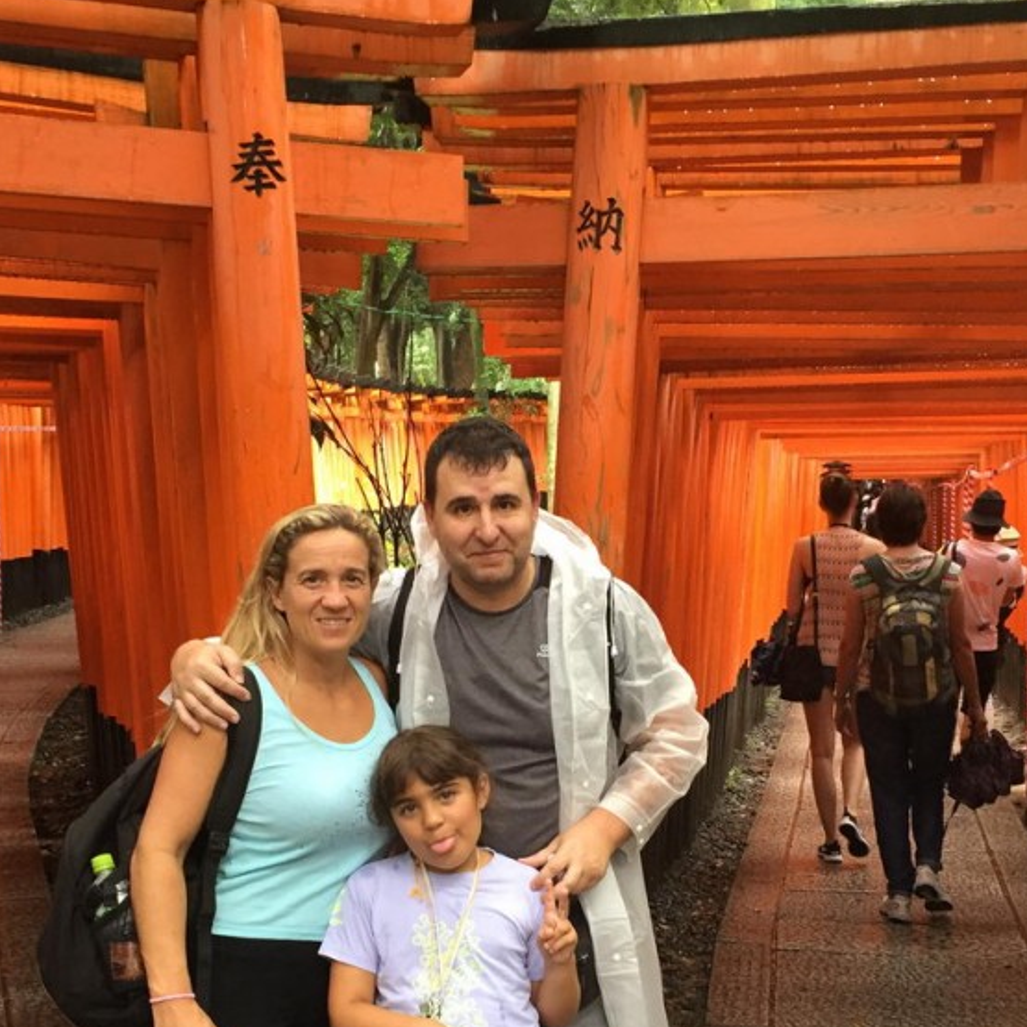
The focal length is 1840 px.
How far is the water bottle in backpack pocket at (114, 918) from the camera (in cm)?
312.3
